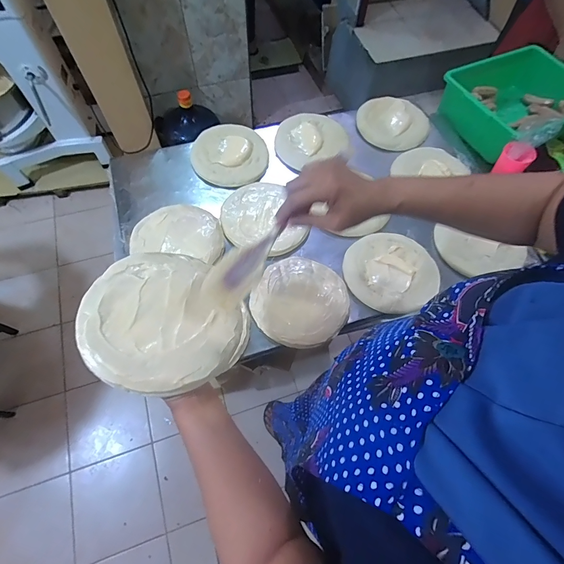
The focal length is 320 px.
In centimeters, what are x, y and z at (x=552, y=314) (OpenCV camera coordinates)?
(16.6, 2.0, 19.7)

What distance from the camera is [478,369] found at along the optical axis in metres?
0.211

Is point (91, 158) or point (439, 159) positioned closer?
point (439, 159)

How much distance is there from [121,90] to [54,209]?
82.9cm

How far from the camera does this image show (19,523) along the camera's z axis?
1.175 m

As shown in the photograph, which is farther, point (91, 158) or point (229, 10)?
point (91, 158)

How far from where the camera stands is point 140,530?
3.816 feet

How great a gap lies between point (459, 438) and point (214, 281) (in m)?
0.282

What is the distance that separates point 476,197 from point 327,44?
2.114 meters

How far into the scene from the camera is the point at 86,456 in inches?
50.11

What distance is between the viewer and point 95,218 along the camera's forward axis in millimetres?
1695

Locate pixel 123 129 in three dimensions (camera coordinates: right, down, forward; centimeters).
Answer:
(-74.0, -71.4, 149.6)

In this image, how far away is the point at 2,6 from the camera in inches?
45.65

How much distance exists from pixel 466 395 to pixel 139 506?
1412mm

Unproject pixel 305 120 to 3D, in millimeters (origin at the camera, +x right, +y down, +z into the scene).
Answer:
(67, -458, 905)

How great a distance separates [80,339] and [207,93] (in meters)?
1.617

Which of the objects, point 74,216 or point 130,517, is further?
point 74,216

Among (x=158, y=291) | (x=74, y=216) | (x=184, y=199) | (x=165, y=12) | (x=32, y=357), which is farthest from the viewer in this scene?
(x=74, y=216)

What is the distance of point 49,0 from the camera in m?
1.051

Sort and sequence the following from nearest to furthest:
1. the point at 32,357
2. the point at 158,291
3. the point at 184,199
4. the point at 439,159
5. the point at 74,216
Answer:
1. the point at 158,291
2. the point at 184,199
3. the point at 439,159
4. the point at 32,357
5. the point at 74,216

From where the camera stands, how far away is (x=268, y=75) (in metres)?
2.344

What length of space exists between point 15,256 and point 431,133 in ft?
6.537

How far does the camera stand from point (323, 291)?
68.4cm
